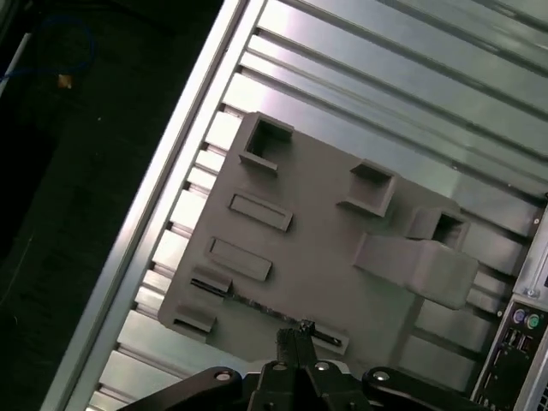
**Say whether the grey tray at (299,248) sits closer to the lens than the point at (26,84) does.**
Yes

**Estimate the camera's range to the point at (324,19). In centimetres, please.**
It's roughly 32.0cm from the lens.

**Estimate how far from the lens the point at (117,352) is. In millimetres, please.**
304mm, roughly.

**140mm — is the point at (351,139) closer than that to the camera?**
No

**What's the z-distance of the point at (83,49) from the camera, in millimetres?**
The point at (83,49) sits about 1122mm away.

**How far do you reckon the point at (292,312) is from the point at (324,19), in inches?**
The distance is about 10.9in.

